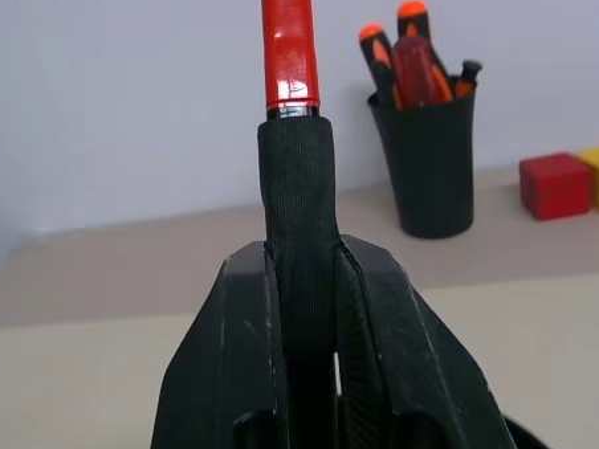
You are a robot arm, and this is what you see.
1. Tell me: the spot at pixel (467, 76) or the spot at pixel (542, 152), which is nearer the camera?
In this photo, of the spot at pixel (467, 76) and the spot at pixel (542, 152), the one closer to the camera is the spot at pixel (467, 76).
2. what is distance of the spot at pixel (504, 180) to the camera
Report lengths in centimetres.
The depth at the spot at pixel (504, 180) is 53.5 cm.
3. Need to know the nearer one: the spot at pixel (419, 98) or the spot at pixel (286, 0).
From the camera's viewpoint, the closer of the spot at pixel (419, 98) and the spot at pixel (286, 0) is the spot at pixel (286, 0).
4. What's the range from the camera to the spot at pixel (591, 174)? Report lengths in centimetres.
The camera is separated from the spot at pixel (591, 174) by 45.0 cm.
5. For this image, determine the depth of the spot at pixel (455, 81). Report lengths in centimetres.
The range from the camera to the spot at pixel (455, 81) is 45.0 cm.
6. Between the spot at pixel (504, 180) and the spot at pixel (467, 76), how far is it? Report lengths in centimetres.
Going straight from the spot at pixel (467, 76) to the spot at pixel (504, 180) covers 14.9 cm.
